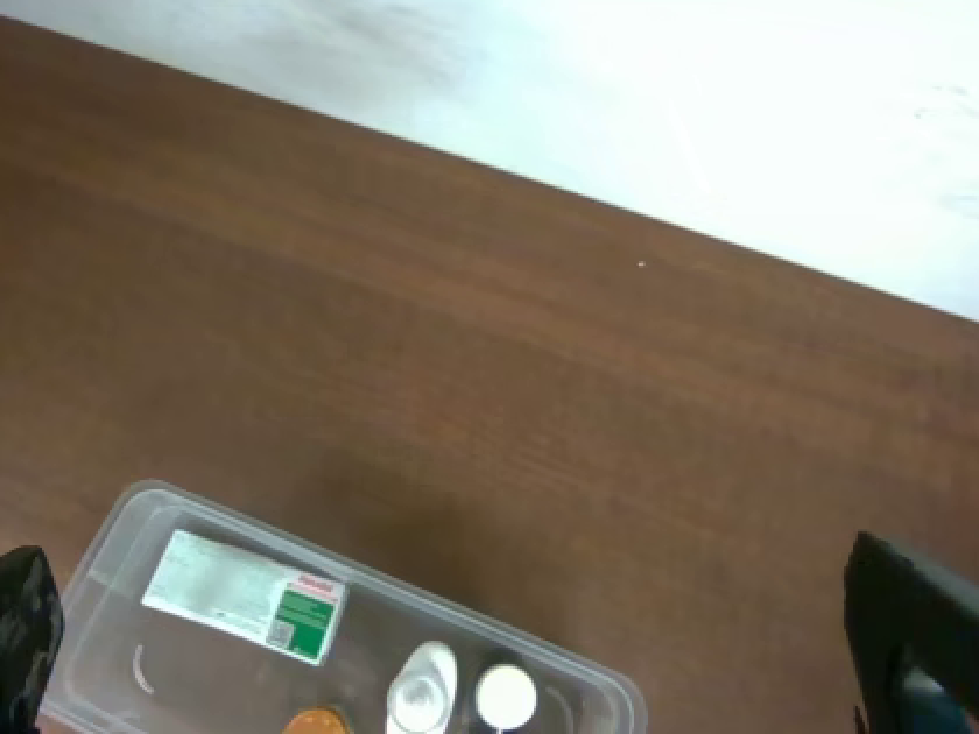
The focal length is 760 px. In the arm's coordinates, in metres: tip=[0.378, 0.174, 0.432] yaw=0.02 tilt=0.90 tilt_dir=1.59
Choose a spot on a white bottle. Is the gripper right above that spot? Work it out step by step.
White bottle: pixel (420, 695)
Going straight down, the gripper lands at: (425, 670)
Error right in the image ~ -0.002 m
Error up in the image ~ -0.012 m
Image right, in the arm's axes = (cos(yaw), sin(yaw)) = (cos(0.02), sin(0.02)) = (1.000, 0.020)
Image up, in the arm's axes = (-sin(yaw), cos(yaw)) = (-0.020, 1.000)
Move = error right * image right + error up * image up = -0.002 * (1.000, 0.020) + (-0.012) * (-0.020, 1.000) = (-0.002, -0.012) m
Target = tip + move = (0.378, 0.174) + (-0.002, -0.012) = (0.376, 0.162) m
Distance to move = sqrt((-0.002)**2 + (-0.012)**2) = 0.012 m
Lined up (within 0.02 m)? 0.012 < 0.02, so yes
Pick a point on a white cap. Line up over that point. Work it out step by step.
White cap: pixel (504, 688)
Going straight down, the gripper lands at: (425, 670)
Error right in the image ~ 0.040 m
Error up in the image ~ -0.008 m
Image right, in the arm's axes = (cos(yaw), sin(yaw)) = (cos(0.02), sin(0.02)) = (1.000, 0.020)
Image up, in the arm's axes = (-sin(yaw), cos(yaw)) = (-0.020, 1.000)
Move = error right * image right + error up * image up = 0.040 * (1.000, 0.020) + (-0.008) * (-0.020, 1.000) = (0.040, -0.007) m
Target = tip + move = (0.378, 0.174) + (0.040, -0.007) = (0.418, 0.167) m
Distance to move = sqrt(0.040**2 + (-0.007)**2) = 0.041 m
Lined up to begin with (within 0.02 m)? 0.041 >= 0.02, so no
